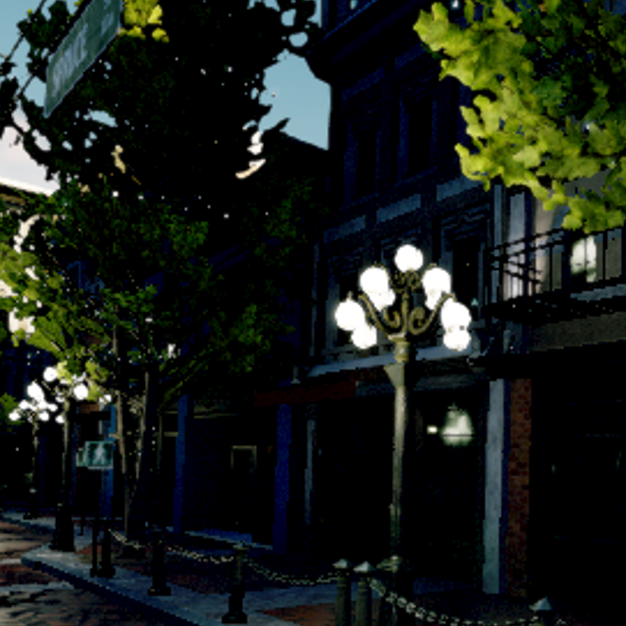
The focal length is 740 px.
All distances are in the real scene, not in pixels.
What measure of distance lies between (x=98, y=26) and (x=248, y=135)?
30.0 ft

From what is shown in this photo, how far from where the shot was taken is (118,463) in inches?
906

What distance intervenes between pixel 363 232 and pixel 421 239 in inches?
68.1

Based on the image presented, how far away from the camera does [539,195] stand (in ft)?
18.0

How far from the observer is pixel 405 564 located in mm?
6118

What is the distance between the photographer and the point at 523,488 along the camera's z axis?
32.4 feet

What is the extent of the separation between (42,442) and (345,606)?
27163 mm

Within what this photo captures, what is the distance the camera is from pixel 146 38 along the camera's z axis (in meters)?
12.6

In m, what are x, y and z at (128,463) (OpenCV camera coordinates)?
(-3.23, 2.77, 13.54)

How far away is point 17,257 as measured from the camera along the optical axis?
14.2m

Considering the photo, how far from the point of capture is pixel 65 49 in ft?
21.1

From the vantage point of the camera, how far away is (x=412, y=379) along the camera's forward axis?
21.4 feet

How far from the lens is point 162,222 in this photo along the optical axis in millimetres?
11944

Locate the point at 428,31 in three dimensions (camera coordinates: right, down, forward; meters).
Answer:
(0.80, -1.80, 5.22)

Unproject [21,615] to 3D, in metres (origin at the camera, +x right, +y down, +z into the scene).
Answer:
(-3.34, 3.55, 8.65)
